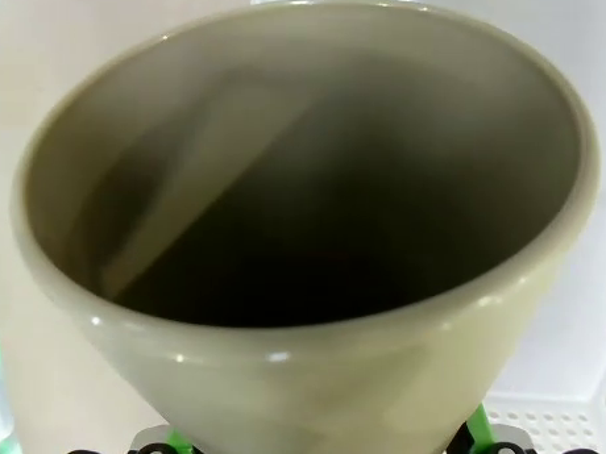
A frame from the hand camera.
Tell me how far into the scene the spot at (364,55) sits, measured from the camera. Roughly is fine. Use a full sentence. The photo places the spot at (364,55) at a depth of 4 inches.
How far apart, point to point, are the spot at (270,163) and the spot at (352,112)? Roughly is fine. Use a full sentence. The straight-line distance between the spot at (270,163) and the spot at (352,112) is 1 inch.
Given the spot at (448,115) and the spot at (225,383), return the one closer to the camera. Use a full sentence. Looking at the spot at (448,115) and the spot at (225,383), what sits nearer the lens is the spot at (225,383).
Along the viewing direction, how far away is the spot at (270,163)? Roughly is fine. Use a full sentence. Along the camera's viewing axis, the spot at (270,163) is 5 inches out.
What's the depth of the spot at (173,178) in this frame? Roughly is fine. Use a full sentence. As far as I can tell, the spot at (173,178) is 4 inches from the camera.
